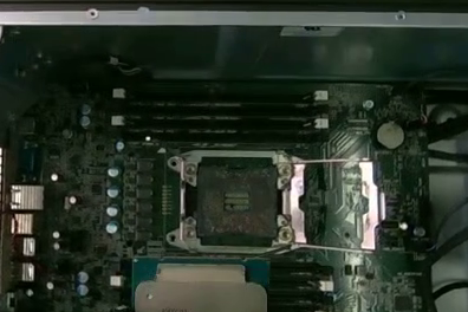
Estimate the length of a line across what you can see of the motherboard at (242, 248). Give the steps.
Actual span: about 28.6 cm
Endpoints: (38, 248), (428, 248)
Span in the image = 428 - 38 = 390 px
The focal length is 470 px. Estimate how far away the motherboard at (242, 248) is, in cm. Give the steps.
Distance = focal length * actual span / span in the image = 470 * 28.6 / 390 = 34.5 cm
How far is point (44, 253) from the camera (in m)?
0.344
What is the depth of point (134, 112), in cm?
35.4
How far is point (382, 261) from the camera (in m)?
0.342
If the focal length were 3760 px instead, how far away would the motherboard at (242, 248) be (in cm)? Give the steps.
Distance = focal length * actual span / span in the image = 3760 * 28.6 / 390 = 275.7 cm
